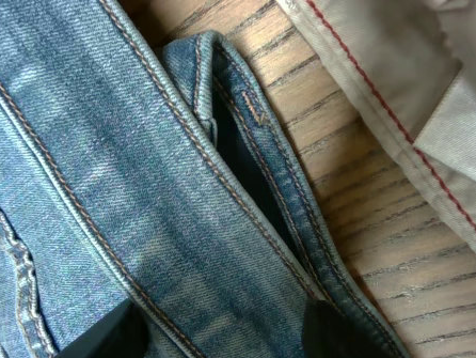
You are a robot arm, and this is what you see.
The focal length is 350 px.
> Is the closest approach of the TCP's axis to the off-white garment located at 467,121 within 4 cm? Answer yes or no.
no
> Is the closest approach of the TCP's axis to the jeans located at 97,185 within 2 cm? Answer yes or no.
no
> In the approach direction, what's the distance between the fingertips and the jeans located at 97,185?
10 mm
